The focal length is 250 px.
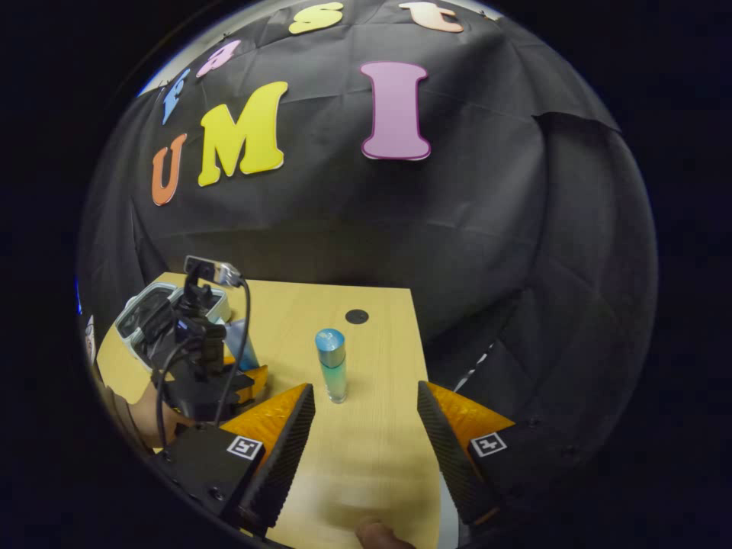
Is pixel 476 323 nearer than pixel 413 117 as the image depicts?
No

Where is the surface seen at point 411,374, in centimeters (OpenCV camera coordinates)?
(8.4, 20.5, 41.8)

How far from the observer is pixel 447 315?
2.607 feet

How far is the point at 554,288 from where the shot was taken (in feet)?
1.832

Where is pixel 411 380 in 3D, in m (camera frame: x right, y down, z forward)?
(0.082, 0.212, 0.403)

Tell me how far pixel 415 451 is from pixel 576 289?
0.571 meters

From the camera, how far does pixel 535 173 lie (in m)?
0.547

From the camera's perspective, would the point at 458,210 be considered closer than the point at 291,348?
No

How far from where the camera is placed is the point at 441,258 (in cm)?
70.2

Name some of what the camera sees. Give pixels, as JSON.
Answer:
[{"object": "suitcase", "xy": [141, 313]}]

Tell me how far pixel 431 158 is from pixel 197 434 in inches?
27.77

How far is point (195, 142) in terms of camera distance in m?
0.564

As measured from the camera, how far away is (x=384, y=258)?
721 millimetres

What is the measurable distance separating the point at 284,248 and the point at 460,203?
1.741 ft

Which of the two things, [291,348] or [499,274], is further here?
[499,274]

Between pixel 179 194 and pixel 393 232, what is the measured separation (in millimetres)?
756

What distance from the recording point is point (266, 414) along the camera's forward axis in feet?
0.307

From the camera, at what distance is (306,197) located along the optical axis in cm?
65.3
